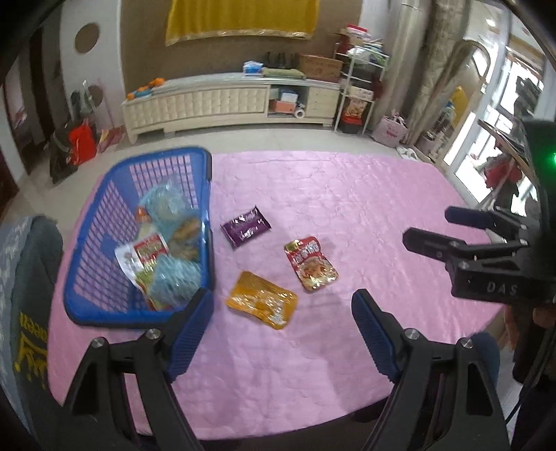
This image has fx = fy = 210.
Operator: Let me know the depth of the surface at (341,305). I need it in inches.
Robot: approx. 11.4 in
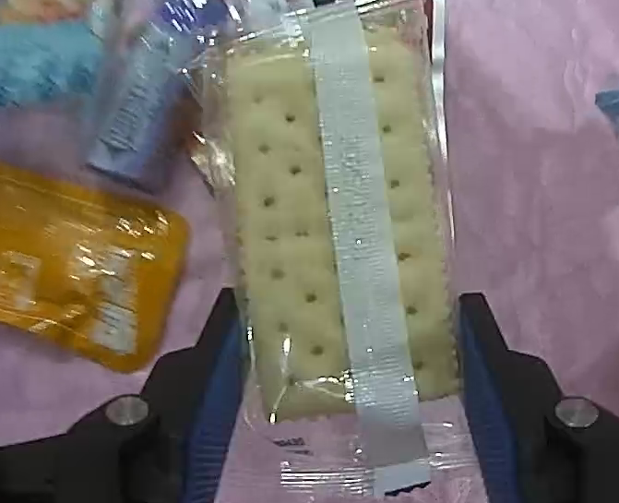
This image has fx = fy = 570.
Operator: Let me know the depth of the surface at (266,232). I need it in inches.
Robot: approx. 4.1 in
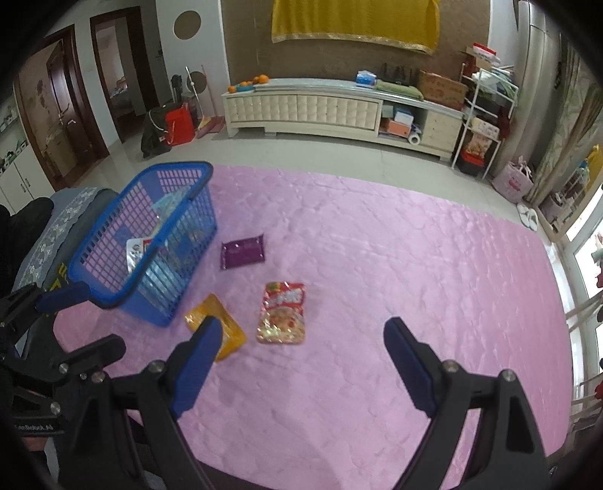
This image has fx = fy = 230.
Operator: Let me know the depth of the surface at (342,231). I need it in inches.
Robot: approx. 15.3 in
